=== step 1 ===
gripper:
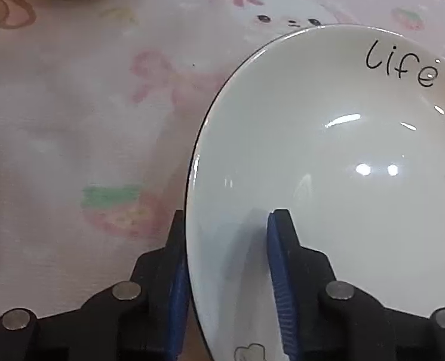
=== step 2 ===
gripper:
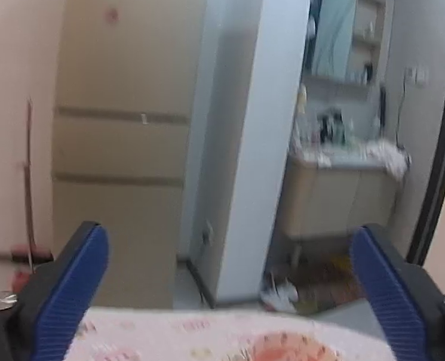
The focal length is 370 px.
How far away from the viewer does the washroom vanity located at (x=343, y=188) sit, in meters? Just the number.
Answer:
1.840
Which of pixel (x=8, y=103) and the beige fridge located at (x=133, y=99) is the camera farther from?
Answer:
pixel (x=8, y=103)
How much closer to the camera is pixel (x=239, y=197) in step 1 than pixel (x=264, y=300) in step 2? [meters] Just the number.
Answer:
1.796
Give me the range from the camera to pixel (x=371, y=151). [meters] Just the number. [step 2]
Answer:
2.022
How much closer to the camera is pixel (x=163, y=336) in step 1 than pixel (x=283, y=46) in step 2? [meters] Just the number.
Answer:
1.417
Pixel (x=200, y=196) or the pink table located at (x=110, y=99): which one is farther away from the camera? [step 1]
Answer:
pink table located at (x=110, y=99)
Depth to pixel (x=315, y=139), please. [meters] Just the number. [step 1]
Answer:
0.165
